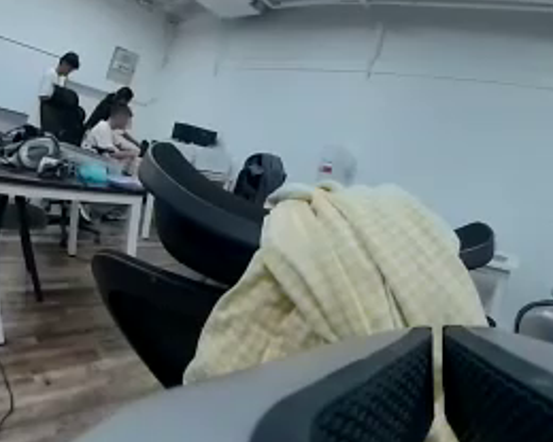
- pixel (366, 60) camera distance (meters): 2.80
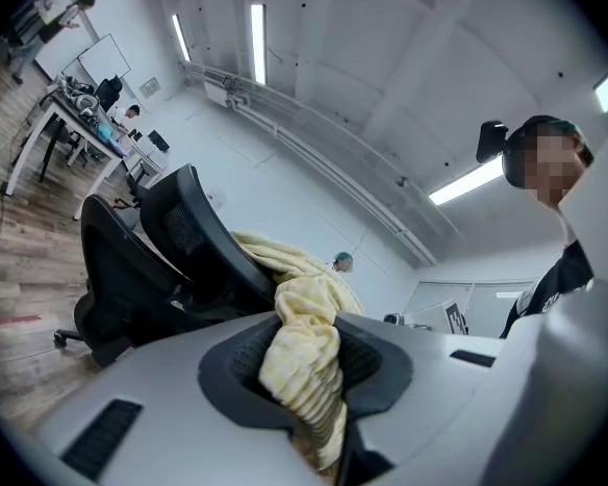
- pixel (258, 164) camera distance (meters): 2.68
